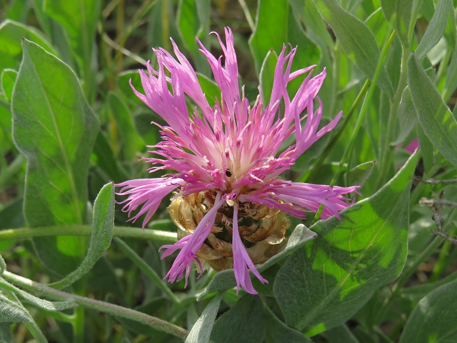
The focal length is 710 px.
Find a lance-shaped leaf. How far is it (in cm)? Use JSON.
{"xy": [53, 151], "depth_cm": 17.8}
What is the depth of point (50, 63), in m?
0.17
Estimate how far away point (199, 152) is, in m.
0.15
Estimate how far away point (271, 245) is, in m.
0.15
